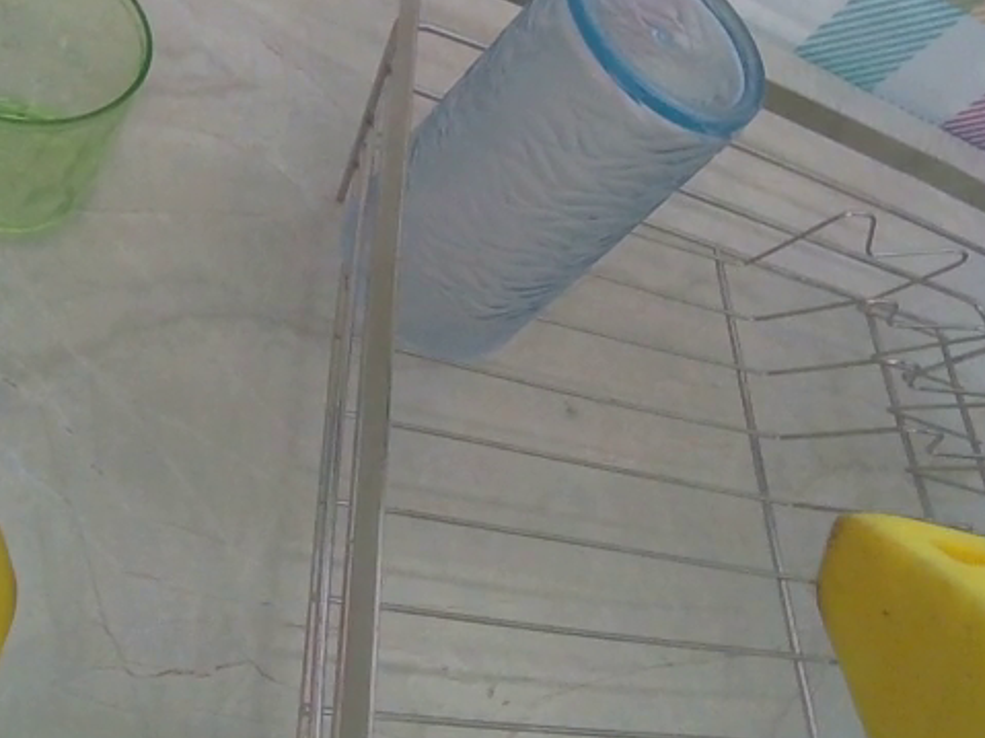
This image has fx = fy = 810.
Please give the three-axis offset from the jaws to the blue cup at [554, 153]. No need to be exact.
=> 39 mm right, 1 mm up, 143 mm forward
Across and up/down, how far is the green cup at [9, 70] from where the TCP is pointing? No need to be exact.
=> 145 mm left, 5 mm up
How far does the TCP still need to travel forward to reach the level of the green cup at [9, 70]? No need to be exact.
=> 225 mm
